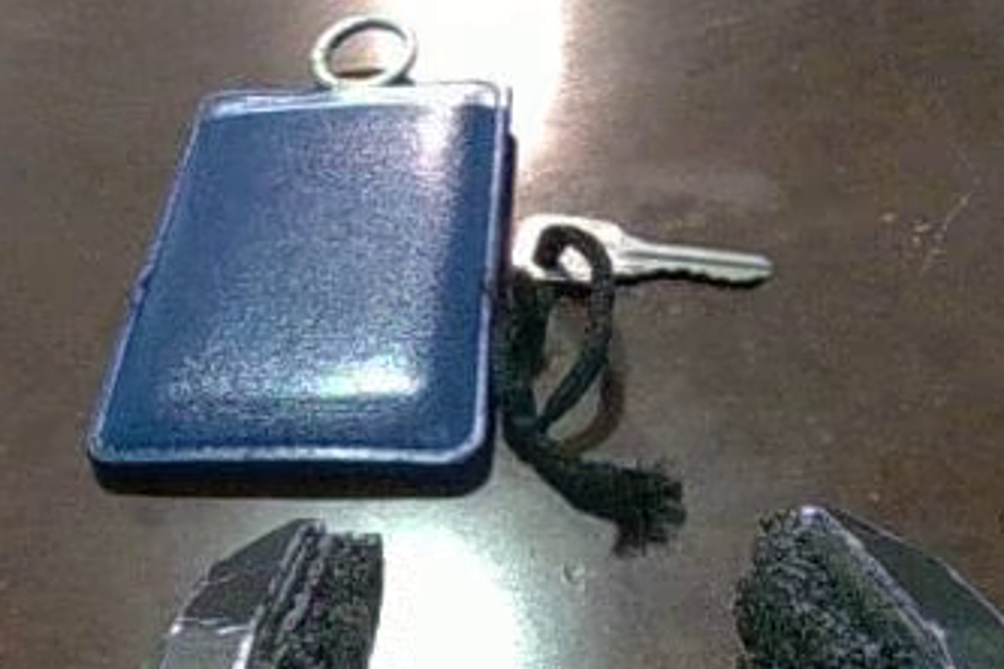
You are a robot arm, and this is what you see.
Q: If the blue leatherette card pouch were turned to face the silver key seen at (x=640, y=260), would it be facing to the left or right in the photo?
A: Right
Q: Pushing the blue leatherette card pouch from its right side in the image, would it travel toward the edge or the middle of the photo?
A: The edge
